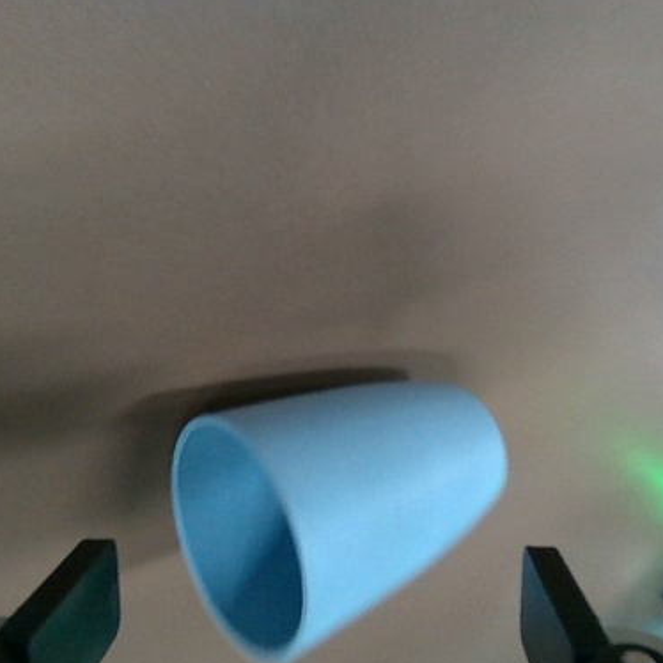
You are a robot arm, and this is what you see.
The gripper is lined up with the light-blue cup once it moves 0.1 cm to the left and 1.8 cm up.
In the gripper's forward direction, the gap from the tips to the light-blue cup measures 0.6 cm.
